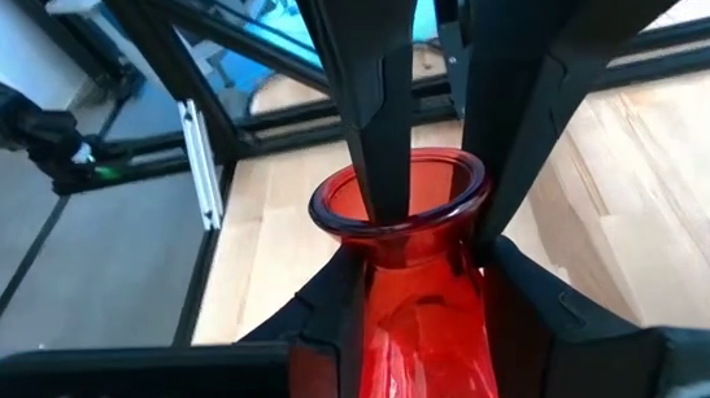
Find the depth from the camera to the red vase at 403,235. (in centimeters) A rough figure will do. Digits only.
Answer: 9
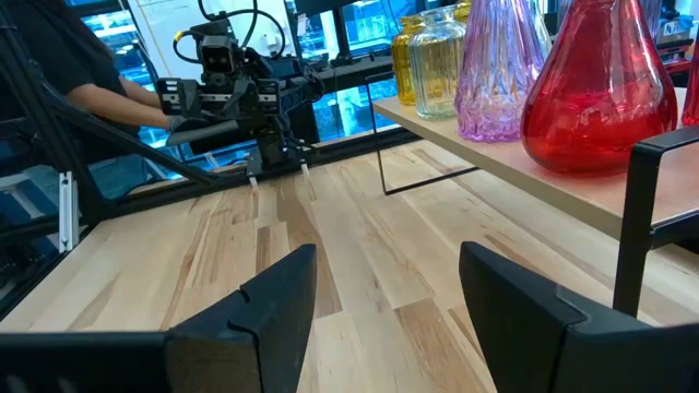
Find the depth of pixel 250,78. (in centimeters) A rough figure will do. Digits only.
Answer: 62
